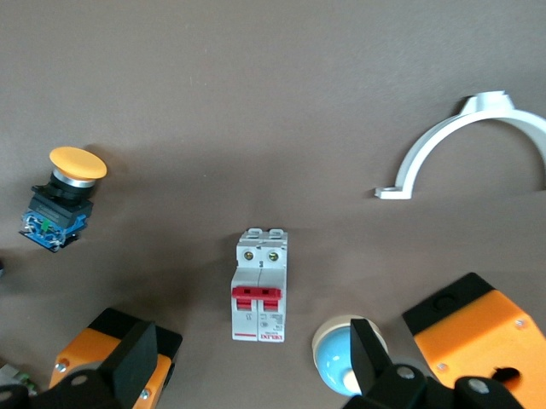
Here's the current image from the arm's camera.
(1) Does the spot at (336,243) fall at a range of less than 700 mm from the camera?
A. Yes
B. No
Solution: A
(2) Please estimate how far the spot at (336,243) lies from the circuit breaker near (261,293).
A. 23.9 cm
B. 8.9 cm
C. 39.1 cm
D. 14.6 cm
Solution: B
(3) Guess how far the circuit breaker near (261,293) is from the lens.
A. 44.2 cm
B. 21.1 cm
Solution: B
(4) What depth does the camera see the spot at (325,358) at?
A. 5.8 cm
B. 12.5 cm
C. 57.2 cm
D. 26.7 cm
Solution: D
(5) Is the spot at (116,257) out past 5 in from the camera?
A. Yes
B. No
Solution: A
